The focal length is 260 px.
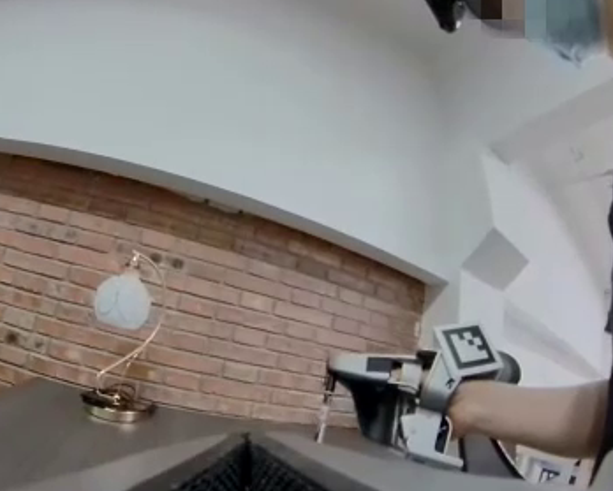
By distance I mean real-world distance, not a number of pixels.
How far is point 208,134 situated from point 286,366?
80.0 cm

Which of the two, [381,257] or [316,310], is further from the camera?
[381,257]

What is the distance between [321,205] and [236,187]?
0.28 metres

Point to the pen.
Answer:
(321, 416)

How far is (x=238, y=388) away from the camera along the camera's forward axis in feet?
2.39

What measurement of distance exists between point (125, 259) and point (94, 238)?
12.6 cm

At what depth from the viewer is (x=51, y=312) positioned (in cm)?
53.0

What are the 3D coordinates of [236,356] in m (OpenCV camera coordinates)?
(-0.210, 0.345, 0.758)

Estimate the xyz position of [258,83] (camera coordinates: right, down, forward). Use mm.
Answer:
(-156, -622, 967)

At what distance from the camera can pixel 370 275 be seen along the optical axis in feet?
3.63

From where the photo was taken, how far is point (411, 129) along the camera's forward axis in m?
1.34

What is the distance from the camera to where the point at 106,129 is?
652mm

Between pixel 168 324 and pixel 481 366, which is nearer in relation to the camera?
pixel 481 366

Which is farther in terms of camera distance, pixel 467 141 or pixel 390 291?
pixel 467 141

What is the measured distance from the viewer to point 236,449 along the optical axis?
0.08 metres

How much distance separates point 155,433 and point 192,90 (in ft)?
3.42

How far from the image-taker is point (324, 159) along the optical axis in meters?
0.99

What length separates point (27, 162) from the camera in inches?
23.83
